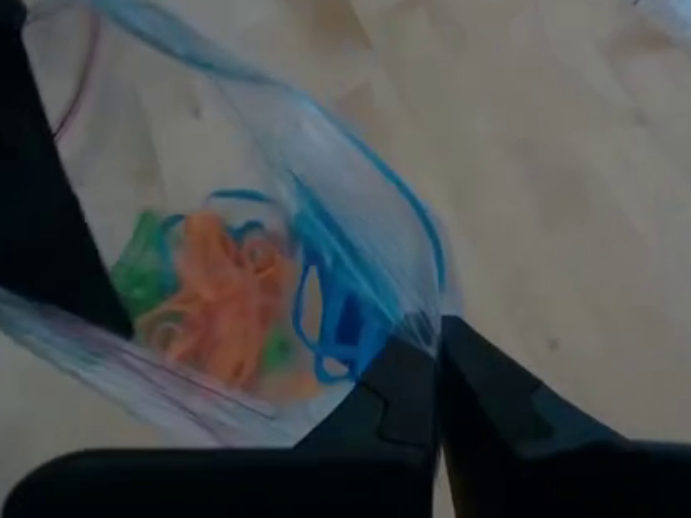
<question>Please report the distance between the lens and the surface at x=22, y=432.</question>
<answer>Roughly 35.3 centimetres.</answer>
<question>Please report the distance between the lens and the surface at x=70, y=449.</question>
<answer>Roughly 34.2 centimetres.</answer>
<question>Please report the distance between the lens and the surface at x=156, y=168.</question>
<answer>Roughly 38.6 centimetres.</answer>
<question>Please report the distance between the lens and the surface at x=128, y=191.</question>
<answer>Roughly 38.7 centimetres.</answer>
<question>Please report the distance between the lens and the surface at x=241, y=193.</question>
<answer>Roughly 36.4 centimetres.</answer>
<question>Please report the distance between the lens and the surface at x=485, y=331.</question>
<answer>Roughly 30.1 centimetres.</answer>
